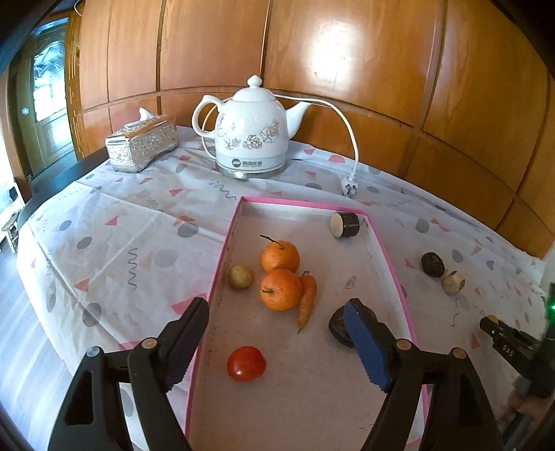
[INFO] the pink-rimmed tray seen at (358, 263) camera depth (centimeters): 25
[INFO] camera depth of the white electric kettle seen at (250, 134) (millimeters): 330
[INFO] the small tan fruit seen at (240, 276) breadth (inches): 1
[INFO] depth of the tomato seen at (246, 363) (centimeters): 14
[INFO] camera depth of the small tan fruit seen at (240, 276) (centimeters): 20
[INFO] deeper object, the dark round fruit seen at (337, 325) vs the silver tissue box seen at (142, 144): silver tissue box
